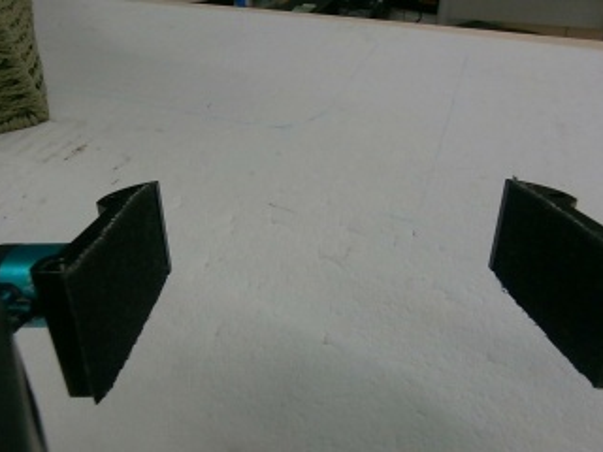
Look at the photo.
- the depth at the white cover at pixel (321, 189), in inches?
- roughly 7.9in
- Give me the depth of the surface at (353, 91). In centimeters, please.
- roughly 27.7cm
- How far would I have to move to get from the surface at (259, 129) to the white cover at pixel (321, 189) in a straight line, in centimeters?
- roughly 6.8cm
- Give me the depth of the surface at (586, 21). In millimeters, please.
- roughly 1436mm
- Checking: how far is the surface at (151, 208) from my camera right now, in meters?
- roughly 0.097m
